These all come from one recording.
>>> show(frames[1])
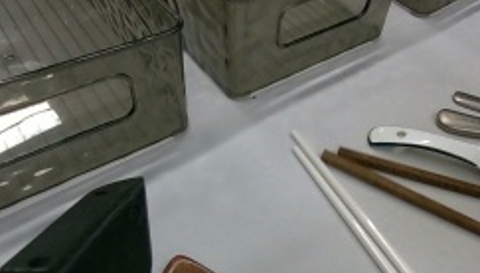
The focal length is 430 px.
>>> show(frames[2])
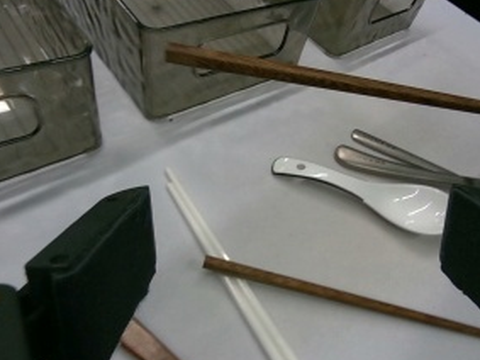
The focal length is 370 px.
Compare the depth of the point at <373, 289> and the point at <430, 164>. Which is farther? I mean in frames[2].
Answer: the point at <430, 164>
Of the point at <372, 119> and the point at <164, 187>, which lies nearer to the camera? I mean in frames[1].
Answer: the point at <164, 187>
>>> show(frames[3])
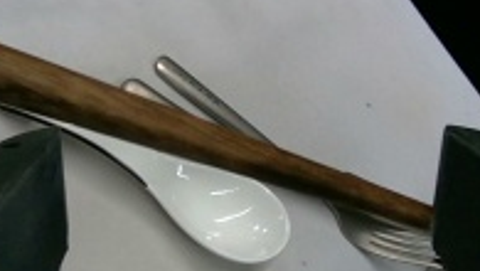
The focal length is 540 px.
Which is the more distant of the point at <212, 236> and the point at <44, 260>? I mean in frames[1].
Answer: the point at <212, 236>
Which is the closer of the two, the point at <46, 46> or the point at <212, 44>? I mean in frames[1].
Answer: the point at <212, 44>
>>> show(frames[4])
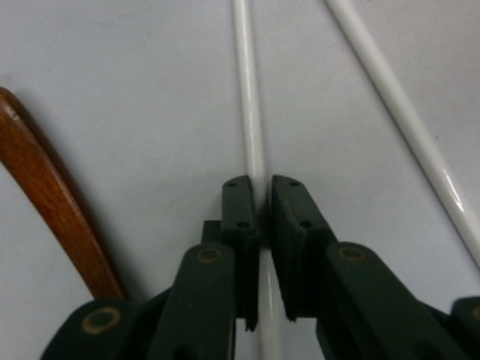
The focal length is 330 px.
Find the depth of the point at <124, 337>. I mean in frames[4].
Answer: 5.2 centimetres
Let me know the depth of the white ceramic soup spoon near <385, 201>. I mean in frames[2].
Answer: 25.7 centimetres
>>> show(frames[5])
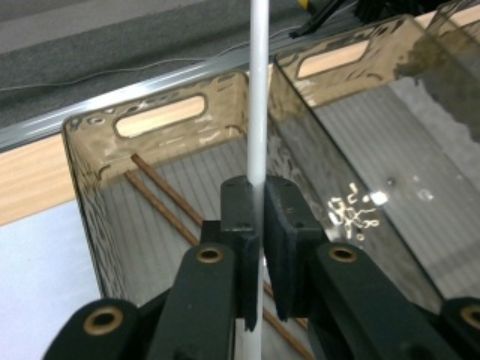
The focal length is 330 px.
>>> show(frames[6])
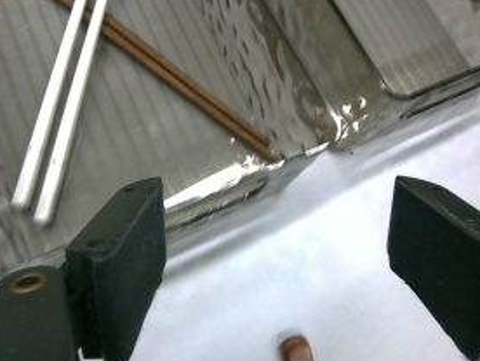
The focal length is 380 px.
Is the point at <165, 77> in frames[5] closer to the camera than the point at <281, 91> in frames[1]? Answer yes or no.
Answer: no
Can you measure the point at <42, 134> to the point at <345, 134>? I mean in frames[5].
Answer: 109.3 centimetres
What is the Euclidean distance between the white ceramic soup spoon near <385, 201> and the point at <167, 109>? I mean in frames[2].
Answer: 17.2 centimetres
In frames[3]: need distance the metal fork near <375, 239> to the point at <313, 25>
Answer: 15.8 centimetres
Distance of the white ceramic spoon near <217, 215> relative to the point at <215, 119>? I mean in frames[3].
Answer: 6.0 centimetres
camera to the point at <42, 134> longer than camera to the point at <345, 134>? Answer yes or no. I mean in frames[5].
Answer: yes
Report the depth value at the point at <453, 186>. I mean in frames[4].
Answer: 11.8 centimetres
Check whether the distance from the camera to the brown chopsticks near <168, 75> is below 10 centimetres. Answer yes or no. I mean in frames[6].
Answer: no
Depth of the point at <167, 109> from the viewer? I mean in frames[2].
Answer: 27.4 centimetres
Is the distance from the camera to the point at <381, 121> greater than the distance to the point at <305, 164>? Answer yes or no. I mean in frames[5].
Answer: yes
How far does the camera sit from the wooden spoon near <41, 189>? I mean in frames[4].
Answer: 9.7 centimetres
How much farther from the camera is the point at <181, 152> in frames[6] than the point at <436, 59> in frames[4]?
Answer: 11.9 centimetres
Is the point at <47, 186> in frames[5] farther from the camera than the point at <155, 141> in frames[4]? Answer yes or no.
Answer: yes
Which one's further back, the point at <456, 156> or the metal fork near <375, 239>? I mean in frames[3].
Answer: the metal fork near <375, 239>
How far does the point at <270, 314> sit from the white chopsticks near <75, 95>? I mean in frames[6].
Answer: 16.9 centimetres
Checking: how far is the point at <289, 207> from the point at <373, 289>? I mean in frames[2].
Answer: 7.6 centimetres
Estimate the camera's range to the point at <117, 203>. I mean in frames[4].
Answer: 10.4 centimetres
